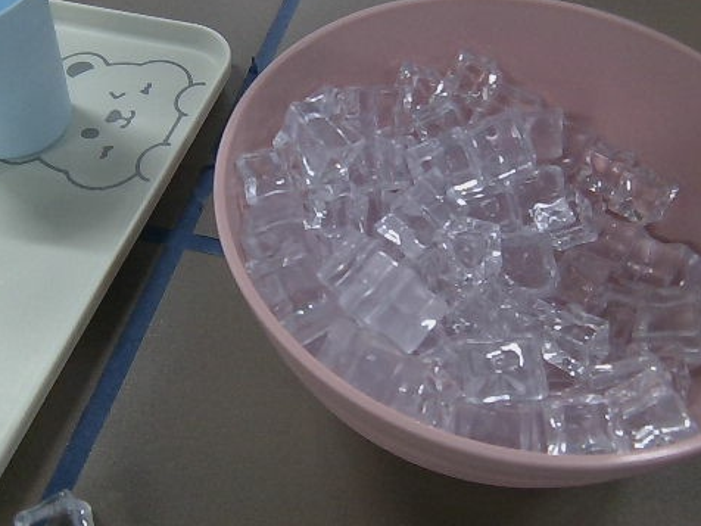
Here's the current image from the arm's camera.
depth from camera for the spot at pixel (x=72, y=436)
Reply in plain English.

From the viewpoint of this photo, the spot at pixel (x=72, y=436) is 10.5 inches away.

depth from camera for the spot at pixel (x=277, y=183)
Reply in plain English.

From the viewpoint of this photo, the spot at pixel (x=277, y=183) is 9.4 inches away.

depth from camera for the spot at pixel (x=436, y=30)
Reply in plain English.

From the viewpoint of this photo, the spot at pixel (x=436, y=30) is 11.3 inches away.

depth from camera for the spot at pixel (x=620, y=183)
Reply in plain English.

From the viewpoint of this photo, the spot at pixel (x=620, y=183) is 11.1 inches away.

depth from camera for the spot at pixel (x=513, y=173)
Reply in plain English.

From the viewpoint of this photo, the spot at pixel (x=513, y=173) is 10.4 inches away.

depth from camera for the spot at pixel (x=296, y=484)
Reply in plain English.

From the viewpoint of this photo, the spot at pixel (x=296, y=484) is 10.2 inches away.

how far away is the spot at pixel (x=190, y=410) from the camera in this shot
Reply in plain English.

The estimated depth of the spot at pixel (x=190, y=410) from the camera is 10.8 inches.

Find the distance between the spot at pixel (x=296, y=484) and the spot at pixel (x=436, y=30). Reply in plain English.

The actual distance between the spot at pixel (x=296, y=484) and the spot at pixel (x=436, y=30) is close to 7.6 inches.

